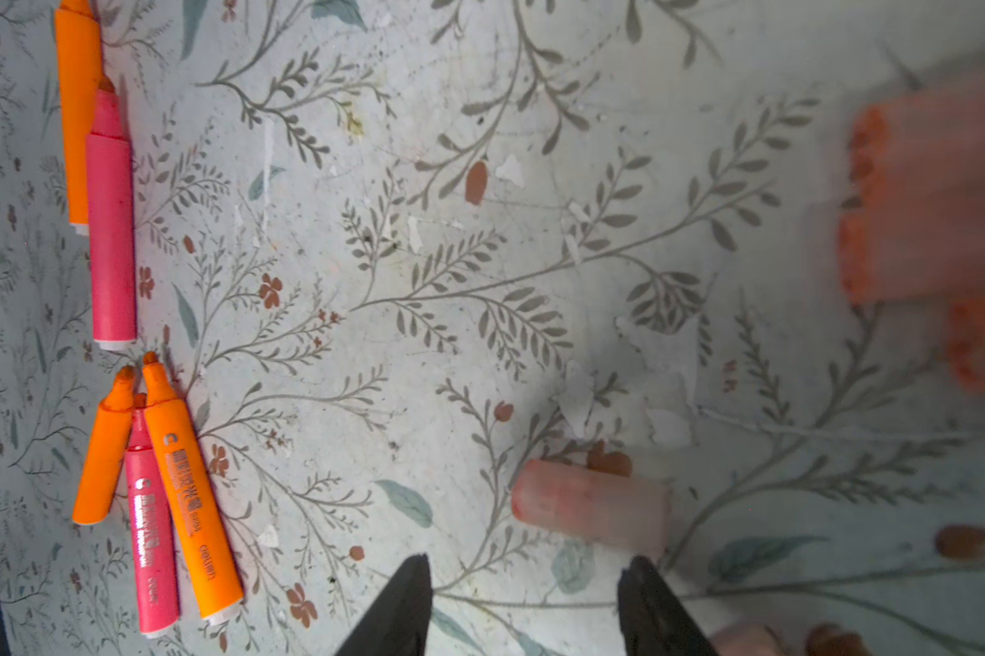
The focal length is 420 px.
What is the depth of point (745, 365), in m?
0.09
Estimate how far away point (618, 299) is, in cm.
10.0
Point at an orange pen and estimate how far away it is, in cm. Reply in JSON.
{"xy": [167, 415], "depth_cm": 19.4}
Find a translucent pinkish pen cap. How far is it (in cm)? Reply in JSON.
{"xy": [592, 505], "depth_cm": 10.6}
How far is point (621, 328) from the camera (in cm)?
10.0
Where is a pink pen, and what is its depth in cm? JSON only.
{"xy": [147, 492], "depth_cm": 21.3}
